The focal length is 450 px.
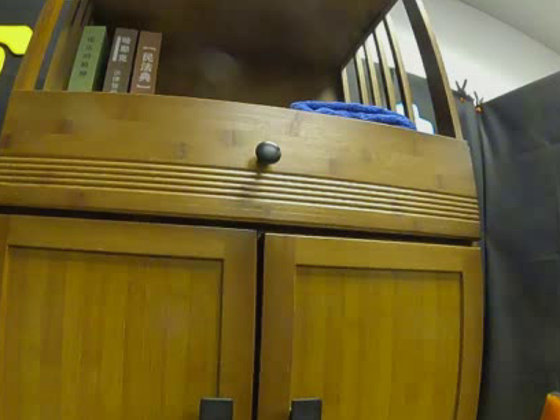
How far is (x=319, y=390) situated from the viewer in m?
0.443

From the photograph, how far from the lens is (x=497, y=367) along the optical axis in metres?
1.173

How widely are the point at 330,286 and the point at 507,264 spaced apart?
1061mm

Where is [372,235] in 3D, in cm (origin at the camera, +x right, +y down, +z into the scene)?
(11.1, 3.3, 51.4)

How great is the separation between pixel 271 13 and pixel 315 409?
860mm

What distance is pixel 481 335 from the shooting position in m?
0.516

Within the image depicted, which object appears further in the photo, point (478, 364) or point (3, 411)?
point (478, 364)

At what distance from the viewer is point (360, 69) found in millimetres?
989

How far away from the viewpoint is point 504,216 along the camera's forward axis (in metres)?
1.342

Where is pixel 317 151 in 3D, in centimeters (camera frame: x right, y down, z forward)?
(4.6, -7.8, 51.5)

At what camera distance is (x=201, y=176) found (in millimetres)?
464

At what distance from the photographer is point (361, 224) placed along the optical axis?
1.636ft

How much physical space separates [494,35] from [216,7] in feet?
7.993

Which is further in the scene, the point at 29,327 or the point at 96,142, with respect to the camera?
the point at 96,142

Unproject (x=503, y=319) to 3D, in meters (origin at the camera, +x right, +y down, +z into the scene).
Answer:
(0.717, 0.366, 1.222)

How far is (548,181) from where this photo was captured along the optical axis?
121.6 centimetres

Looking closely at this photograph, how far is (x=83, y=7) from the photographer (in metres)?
0.703

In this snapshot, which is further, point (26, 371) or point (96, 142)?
point (96, 142)

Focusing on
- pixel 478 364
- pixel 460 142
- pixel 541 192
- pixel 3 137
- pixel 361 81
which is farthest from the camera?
pixel 541 192

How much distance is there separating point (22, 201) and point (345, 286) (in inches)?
14.35

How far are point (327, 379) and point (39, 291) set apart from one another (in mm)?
326

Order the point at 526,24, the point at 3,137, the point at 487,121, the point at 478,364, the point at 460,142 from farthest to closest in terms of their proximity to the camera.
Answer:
1. the point at 526,24
2. the point at 487,121
3. the point at 460,142
4. the point at 478,364
5. the point at 3,137

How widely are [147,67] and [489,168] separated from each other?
1212 millimetres
